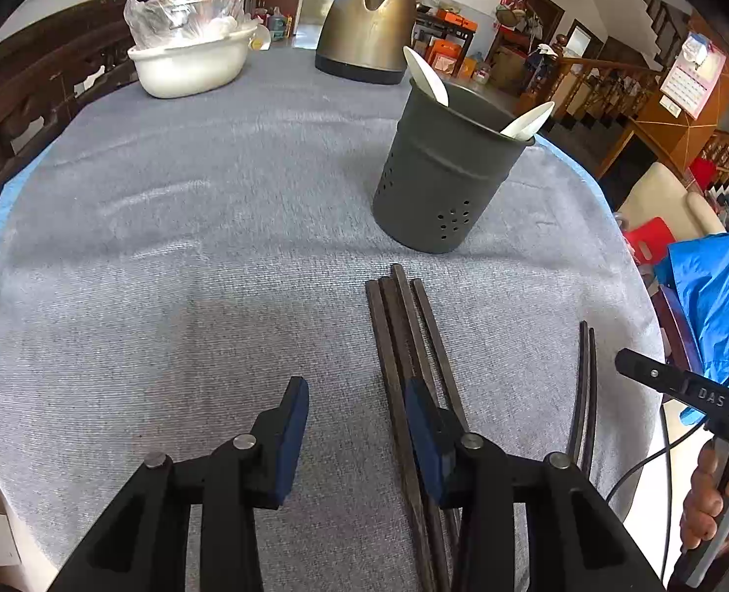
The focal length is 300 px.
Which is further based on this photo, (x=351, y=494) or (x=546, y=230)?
(x=546, y=230)

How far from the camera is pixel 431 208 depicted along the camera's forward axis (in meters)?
0.18

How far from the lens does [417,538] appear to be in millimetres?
109

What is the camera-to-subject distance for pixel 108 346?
11.8 centimetres

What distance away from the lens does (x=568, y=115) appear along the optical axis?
7.084 feet

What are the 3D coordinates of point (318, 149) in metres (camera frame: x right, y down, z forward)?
(-0.041, -0.132, 0.248)

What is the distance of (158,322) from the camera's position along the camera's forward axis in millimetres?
135

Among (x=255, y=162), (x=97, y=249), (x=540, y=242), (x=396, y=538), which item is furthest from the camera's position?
(x=540, y=242)

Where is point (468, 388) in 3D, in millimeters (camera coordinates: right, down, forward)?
(60, 52, 160)

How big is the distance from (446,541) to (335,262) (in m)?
0.17

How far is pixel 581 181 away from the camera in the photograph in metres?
0.37

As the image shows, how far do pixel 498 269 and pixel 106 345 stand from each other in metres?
0.27

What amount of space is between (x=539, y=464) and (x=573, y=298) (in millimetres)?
223

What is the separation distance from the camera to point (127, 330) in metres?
0.13

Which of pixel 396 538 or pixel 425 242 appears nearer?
pixel 396 538

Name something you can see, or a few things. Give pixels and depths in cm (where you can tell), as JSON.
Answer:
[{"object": "white bowl", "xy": [192, 63]}, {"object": "brass kettle", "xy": [364, 23]}, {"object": "dark grey perforated holder", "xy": [443, 181], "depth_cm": 16.3}]

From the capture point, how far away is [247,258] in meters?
0.17

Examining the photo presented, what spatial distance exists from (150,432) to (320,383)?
0.296 ft
